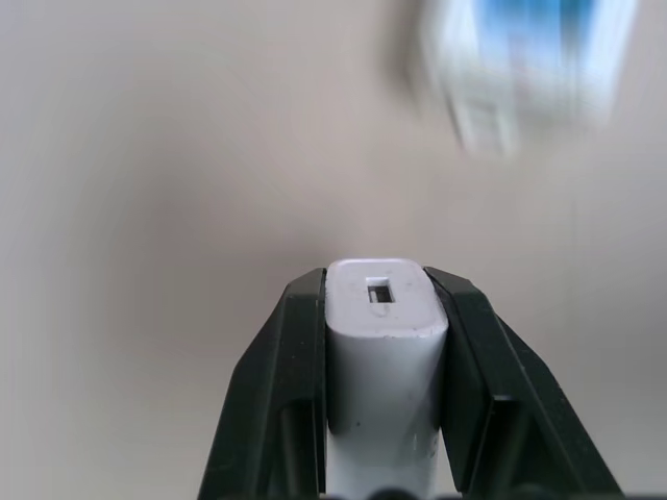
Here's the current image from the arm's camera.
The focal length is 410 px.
Operator: closer to camera: the spot at pixel (478, 332) or the spot at pixel (476, 154)?
Robot: Should be the spot at pixel (478, 332).
Operator: Need depth of the spot at pixel (338, 459) from the camera.
Robot: Somewhere near 77 millimetres.
Operator: What's the distance to the white charger at (384, 365) from the camera position?
Robot: It's about 70 millimetres away.
Operator: dist the spot at pixel (478, 332) to the white charger at (384, 365)?
Robot: Roughly 17 millimetres.
Operator: From the camera, how far is the spot at pixel (482, 346)?
Robot: I'd estimate 66 millimetres.
Operator: Next: the spot at pixel (450, 135) or the spot at pixel (424, 270), which is closer to the camera?
Robot: The spot at pixel (424, 270) is nearer the lens.
Operator: What is the true 3D distance from the spot at pixel (450, 135) to the spot at pixel (482, 346)?
Robot: Roughly 108 millimetres.
